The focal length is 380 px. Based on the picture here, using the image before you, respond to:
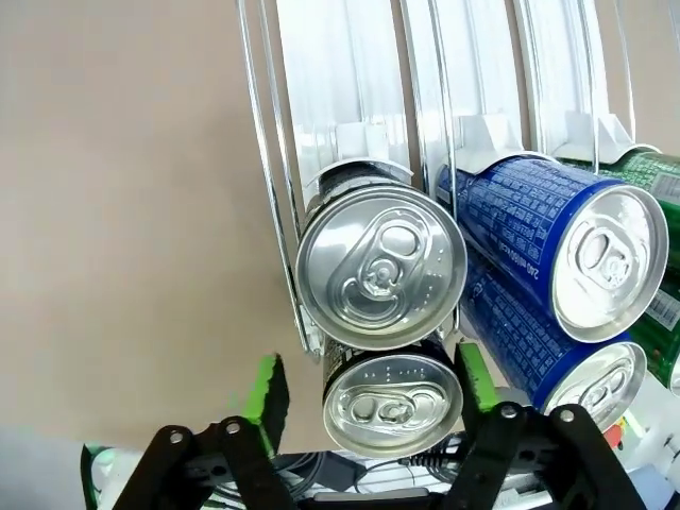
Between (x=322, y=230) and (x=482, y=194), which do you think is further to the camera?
(x=482, y=194)

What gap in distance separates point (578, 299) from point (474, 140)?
0.125 metres

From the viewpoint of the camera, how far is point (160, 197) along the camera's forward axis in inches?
8.88

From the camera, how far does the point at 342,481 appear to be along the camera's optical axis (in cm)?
50.7

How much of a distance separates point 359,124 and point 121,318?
0.721 feet

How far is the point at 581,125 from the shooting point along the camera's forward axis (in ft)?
0.666

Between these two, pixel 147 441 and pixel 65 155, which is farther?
pixel 147 441

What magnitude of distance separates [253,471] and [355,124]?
179mm

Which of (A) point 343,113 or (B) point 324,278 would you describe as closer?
(B) point 324,278

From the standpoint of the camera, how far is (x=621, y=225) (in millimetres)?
97

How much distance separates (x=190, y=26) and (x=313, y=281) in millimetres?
190

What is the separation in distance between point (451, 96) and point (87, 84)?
23.6 centimetres

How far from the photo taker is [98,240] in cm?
23.3

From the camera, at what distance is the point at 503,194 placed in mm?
136

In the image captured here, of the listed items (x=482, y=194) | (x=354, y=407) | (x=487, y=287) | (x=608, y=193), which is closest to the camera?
(x=608, y=193)

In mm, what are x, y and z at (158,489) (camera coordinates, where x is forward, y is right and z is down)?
(80, -49, 56)

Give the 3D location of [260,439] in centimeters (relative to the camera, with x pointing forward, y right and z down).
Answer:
(10.0, -2.4, 4.8)

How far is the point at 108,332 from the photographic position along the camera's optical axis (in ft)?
0.854

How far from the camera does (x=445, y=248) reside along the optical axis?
11.1 cm

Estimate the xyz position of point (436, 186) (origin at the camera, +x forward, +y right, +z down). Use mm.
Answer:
(224, 54, -52)

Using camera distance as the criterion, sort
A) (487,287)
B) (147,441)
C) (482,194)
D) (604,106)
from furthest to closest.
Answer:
(147,441) > (604,106) > (487,287) > (482,194)

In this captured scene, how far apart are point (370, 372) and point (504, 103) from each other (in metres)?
0.184

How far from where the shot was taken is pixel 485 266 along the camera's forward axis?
0.633ft
